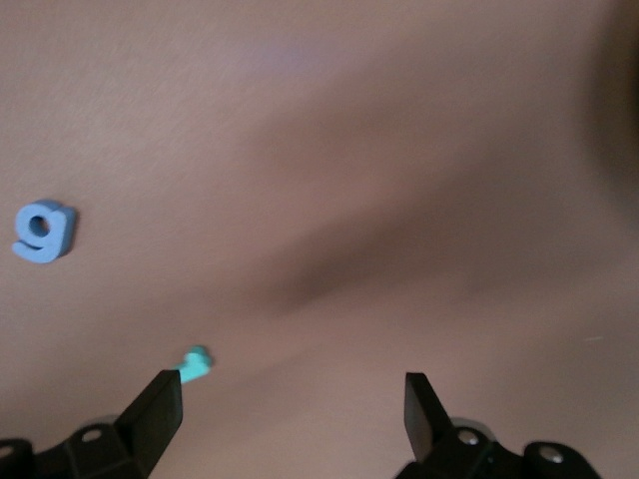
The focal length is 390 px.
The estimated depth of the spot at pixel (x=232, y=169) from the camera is 0.20 m.
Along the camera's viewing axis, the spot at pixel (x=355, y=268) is 0.22 m out.
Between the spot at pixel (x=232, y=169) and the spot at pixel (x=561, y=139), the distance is 0.17 m.
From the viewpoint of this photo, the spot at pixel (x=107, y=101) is 0.19 m away.
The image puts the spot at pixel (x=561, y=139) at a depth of 0.20 m.
